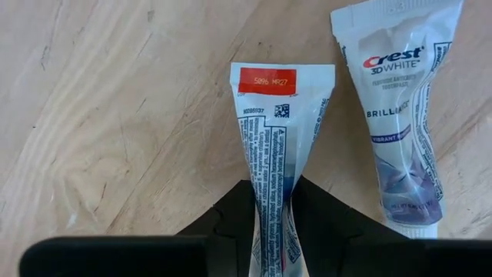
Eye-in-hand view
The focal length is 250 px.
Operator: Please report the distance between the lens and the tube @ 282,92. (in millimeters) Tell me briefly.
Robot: The depth of the tube @ 282,92 is 88 mm.
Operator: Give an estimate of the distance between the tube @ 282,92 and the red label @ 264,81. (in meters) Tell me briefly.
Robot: From the tube @ 282,92 to the red label @ 264,81 it is 0.008 m.
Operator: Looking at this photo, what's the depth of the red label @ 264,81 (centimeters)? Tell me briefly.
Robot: From where the picture was taken, the red label @ 264,81 is about 8.8 cm away.
